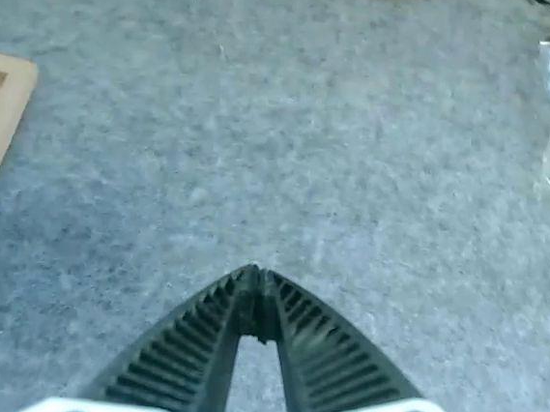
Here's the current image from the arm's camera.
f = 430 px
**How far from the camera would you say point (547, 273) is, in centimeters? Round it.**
25 centimeters.

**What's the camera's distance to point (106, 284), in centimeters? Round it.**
20 centimeters.

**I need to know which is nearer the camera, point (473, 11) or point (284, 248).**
Point (284, 248).

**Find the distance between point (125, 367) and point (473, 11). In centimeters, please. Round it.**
34 centimeters.

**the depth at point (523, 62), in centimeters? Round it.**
31 centimeters.

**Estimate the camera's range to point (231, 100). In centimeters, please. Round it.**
24 centimeters.

